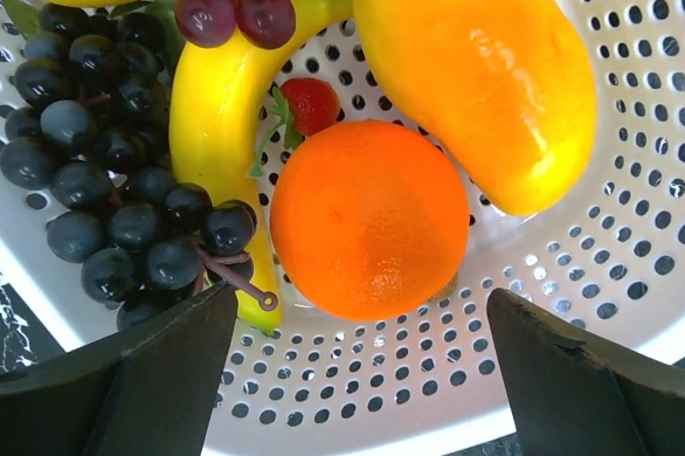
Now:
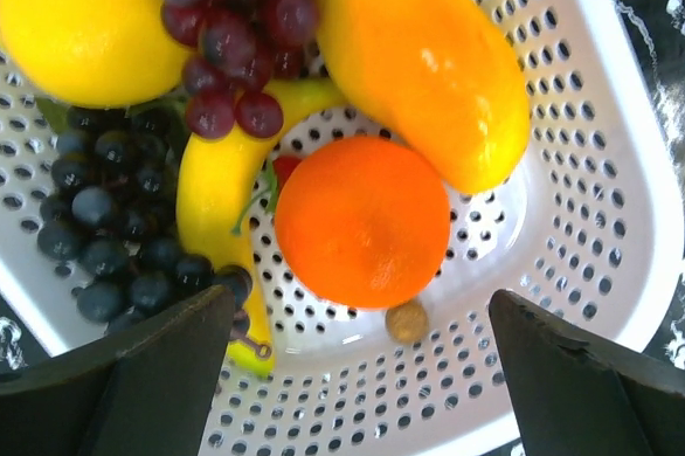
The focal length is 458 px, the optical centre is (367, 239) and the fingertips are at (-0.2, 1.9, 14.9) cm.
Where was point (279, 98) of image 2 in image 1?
out of view
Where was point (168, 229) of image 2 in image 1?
[160, 159]
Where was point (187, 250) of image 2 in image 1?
[181, 182]
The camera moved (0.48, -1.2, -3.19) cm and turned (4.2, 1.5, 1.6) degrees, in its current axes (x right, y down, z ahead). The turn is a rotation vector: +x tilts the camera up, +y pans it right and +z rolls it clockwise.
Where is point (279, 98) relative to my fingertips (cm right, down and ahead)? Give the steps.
Match in image 1: out of view, so can't triangulate
Estimated depth ≈ 20.5 cm
Right of the camera = (x − centre x) × depth / focal length = (279 − 367) × 20.5 / 458 = -3.9 cm
Down from the camera = (y − centre y) × depth / focal length = (98 − 239) × 20.5 / 458 = -6.3 cm
From the fingertips = (right, down, depth) − fingertips = (-3.9, -6.3, 20.5) − (-0.2, 1.9, 14.9) = (-3.7, -8.2, 5.6) cm
Between the fingers? no
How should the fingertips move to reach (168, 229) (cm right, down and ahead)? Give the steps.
Match in image 1: (160, 159)
Lens distortion: small
With the camera's turn undone = (160, 159) rotated by (-4.2, -1.5, -1.6) degrees = (146, 198)
Parallax in y = 198 − 229 = -31 px
Pixels from centre = 198 − 239 = -41 px
Depth = (focal length × move down − pixels from centre × move ahead) / parallax = (458 × (-1.2) − (-41) × (-3.19)) / (-31) = (-549.6 − 130.79) / (-31) = -680.39 / (-31) = 21.9 cm
Right of the camera = (x − centre x) × depth / focal length = (168 − 367) × 21.9 / 458 = -9.5 cm
Down from the camera = (y − centre y) × depth / focal length = (229 − 239) × 21.9 / 458 = -0.5 cm
From the fingertips = (right, down, depth) − fingertips = (-9.5, -0.5, 21.9) − (-0.2, 1.9, 14.9) = (-9.3, -2.4, 7.0) cm
Between the fingers? no
